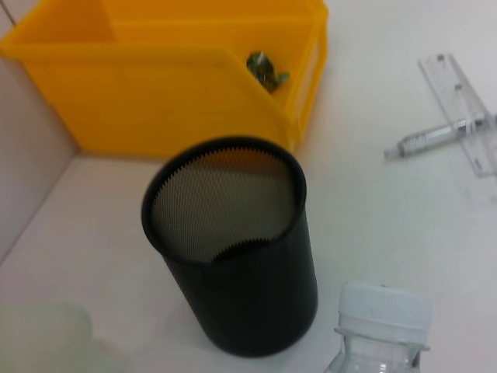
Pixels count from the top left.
[request] The location of the pen holder at pixel <225, 221>: how do I move the yellow bin at pixel <147, 78> there, using the camera's left/right, up/down and forward/back? (Unit: centimetres)
[reply] 5.5 centimetres right, then 9.7 centimetres down, then 3.5 centimetres back
[request] Looking at this image, is the pen holder at pixel <225, 221> too wide for a gripper whose fingers open to 20 centimetres? Reply YES or NO.
[reply] NO
